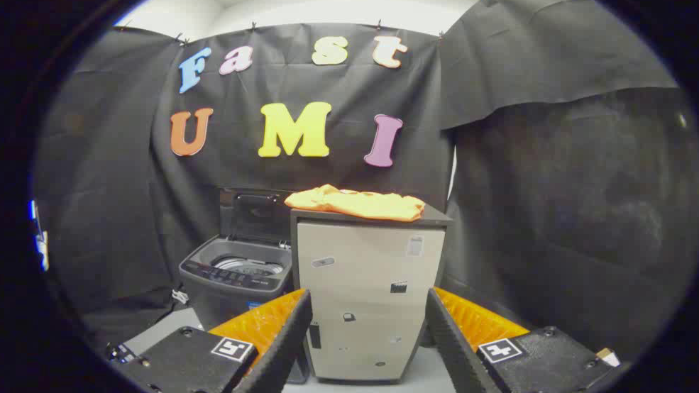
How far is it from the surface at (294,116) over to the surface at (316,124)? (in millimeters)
Approximately 128mm.

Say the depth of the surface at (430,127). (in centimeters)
Approximately 104.4cm.

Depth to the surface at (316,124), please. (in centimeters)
Approximately 106.3cm.

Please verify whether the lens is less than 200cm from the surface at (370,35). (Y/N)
Y.

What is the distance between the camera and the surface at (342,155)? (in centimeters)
Approximately 108.6cm.

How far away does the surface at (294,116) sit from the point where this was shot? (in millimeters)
Approximately 1062mm.

